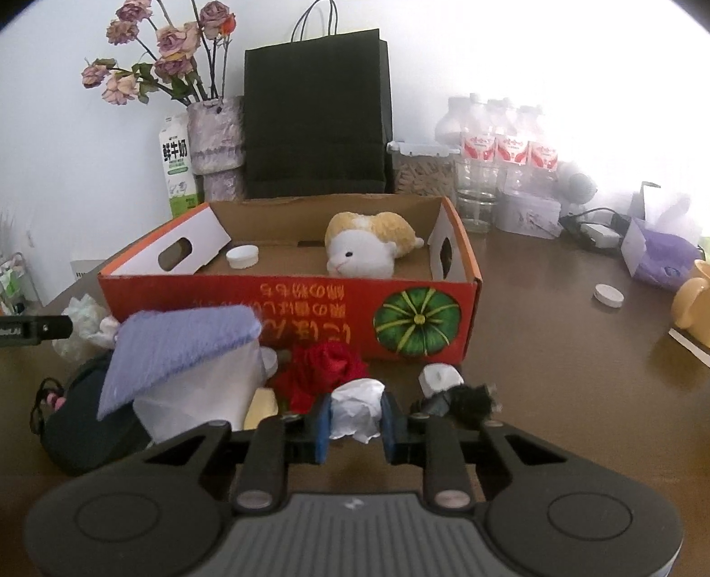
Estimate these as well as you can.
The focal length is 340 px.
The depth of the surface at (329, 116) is 50.4 centimetres.
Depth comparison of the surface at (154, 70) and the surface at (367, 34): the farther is the surface at (154, 70).
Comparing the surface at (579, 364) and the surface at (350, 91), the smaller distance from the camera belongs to the surface at (579, 364).
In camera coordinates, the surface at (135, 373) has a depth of 13.8 centimetres.
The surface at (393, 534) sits 4.3 centimetres from the camera.
